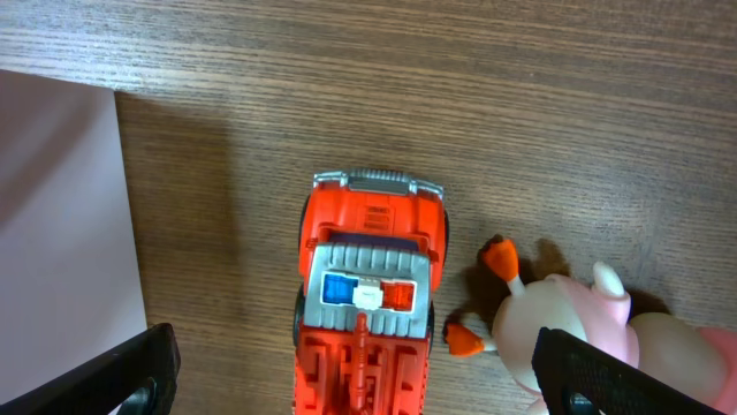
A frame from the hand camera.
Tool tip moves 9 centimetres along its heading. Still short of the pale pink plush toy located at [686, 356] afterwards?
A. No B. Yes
A
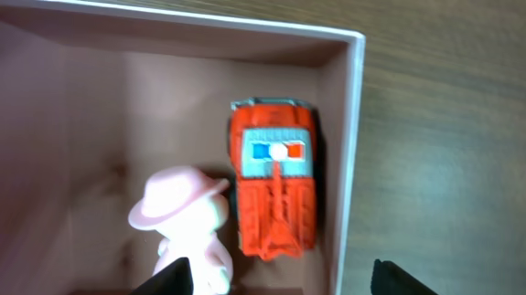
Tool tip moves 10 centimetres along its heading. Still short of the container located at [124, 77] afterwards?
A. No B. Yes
B
